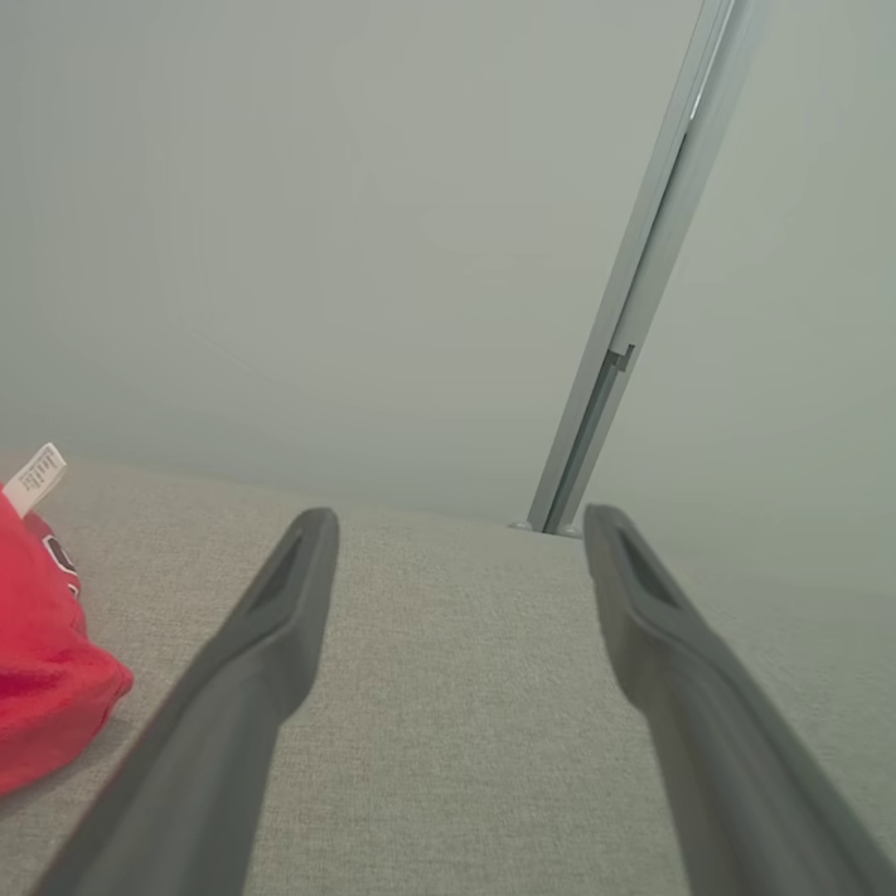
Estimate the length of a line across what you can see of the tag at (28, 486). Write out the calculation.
True size ~ 3.0 cm
Opposite edges: (12, 503), (60, 455)
Size in the image = sqrt((60 - 12)**2 + (503 - 455)**2) = 68 px
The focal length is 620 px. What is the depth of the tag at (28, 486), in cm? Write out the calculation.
Depth = focal length * true size / size in the image = 620 * 3.0 / 68 = 27.4 cm
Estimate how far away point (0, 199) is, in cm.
57.9
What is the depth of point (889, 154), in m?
0.72
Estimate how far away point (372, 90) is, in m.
0.60
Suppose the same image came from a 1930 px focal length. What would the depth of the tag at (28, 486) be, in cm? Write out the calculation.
Depth = focal length * true size / size in the image = 1930 * 3.0 / 68 = 85.1 cm
